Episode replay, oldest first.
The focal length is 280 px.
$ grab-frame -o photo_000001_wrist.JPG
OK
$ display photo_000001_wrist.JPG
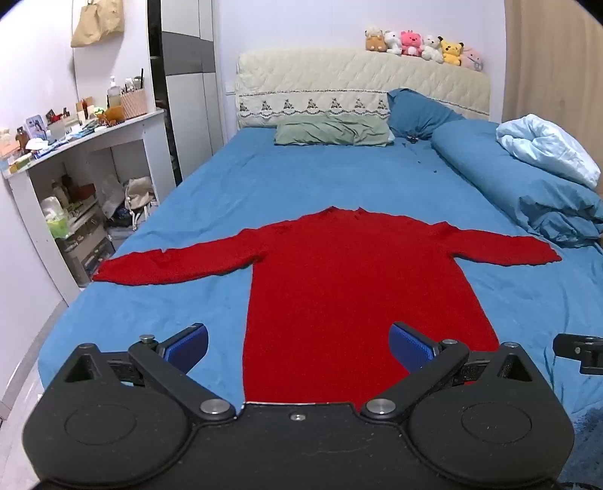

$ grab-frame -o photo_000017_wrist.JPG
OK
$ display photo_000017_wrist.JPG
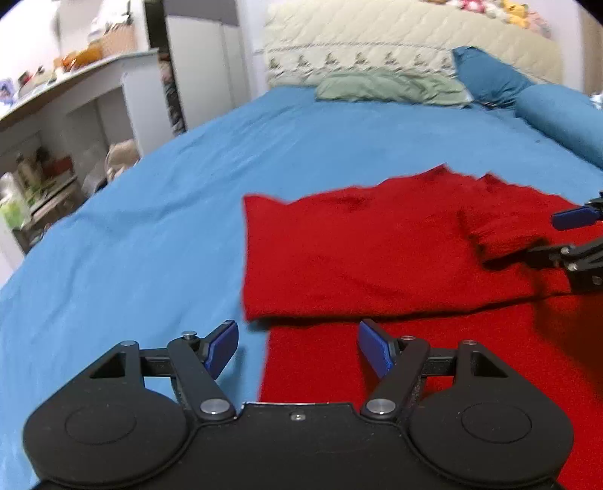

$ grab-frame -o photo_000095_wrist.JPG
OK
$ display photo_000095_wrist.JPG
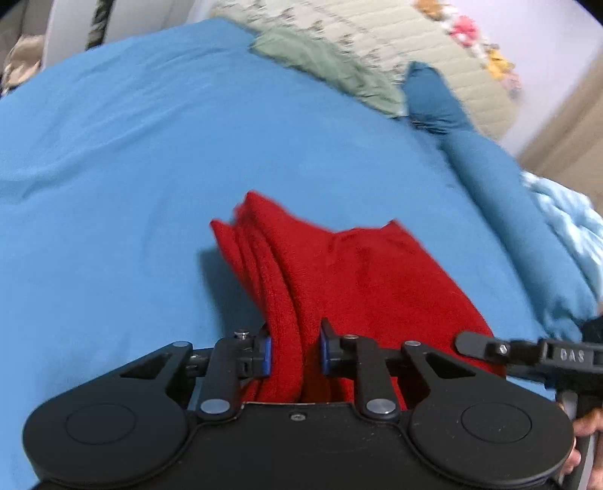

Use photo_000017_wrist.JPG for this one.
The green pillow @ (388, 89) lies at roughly 92 cm from the camera.
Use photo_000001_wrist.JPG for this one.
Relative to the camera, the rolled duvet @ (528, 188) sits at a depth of 63 cm.
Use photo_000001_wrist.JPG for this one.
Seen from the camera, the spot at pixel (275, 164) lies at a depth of 114 cm.
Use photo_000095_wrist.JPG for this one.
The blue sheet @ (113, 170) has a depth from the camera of 23 cm.
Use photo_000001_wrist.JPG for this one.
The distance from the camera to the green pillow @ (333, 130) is 141 cm.
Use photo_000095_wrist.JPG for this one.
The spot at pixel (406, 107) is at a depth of 116 cm.
